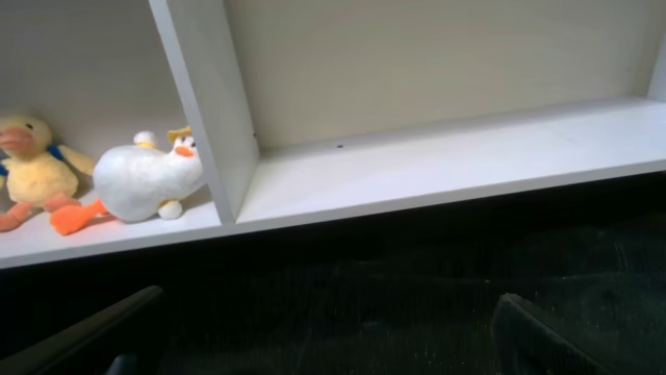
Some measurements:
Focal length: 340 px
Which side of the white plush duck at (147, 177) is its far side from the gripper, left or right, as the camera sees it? left
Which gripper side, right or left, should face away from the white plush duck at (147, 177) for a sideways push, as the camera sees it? right
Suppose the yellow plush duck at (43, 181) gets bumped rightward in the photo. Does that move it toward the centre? yes
